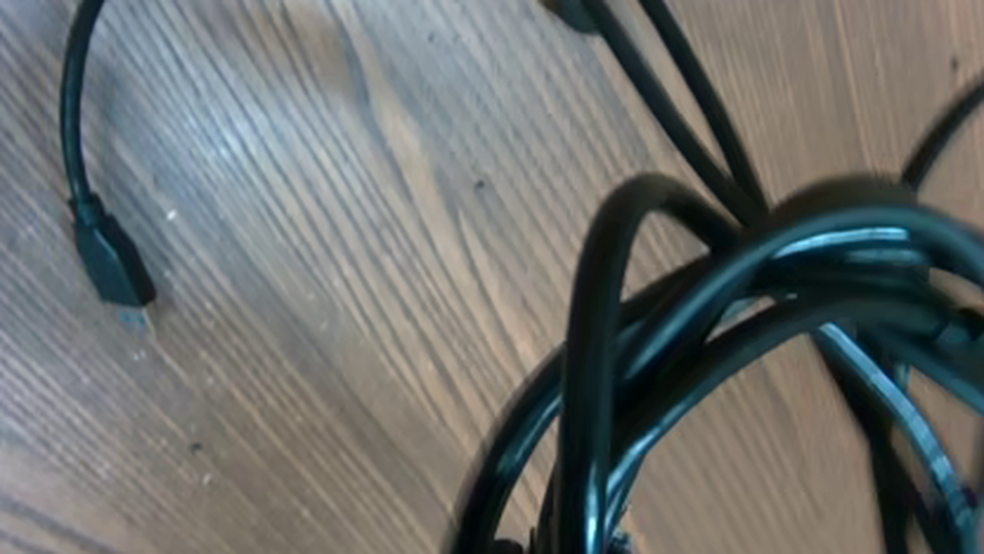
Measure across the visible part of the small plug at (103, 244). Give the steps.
Actual size ≈ 3.7 cm
Opposite edges: (81, 199), (136, 309)
Size in the image = √((136 - 81)² + (309 - 199)²) = 123 px
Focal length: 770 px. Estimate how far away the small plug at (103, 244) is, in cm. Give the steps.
Depth = focal length × actual size / size in the image = 770 × 3.7 / 123 = 23.2 cm
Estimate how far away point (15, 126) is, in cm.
21.3
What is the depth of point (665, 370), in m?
0.103
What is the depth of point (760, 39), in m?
0.352
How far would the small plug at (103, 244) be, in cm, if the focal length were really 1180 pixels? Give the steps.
Depth = focal length × actual size / size in the image = 1180 × 3.7 / 123 = 35.5 cm
